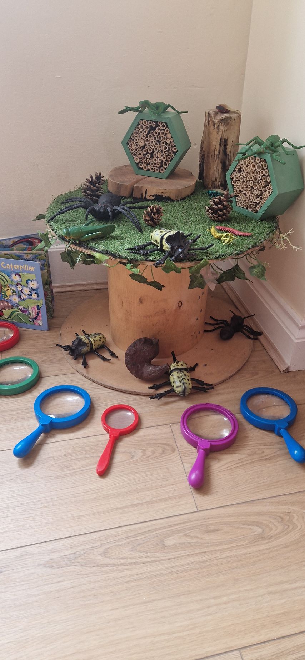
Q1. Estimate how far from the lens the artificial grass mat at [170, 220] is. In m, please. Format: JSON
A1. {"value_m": 1.31}

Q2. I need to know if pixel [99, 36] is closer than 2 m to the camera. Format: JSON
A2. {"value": true}

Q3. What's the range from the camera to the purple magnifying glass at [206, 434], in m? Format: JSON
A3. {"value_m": 1.21}

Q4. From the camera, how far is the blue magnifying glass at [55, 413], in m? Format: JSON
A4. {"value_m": 1.25}

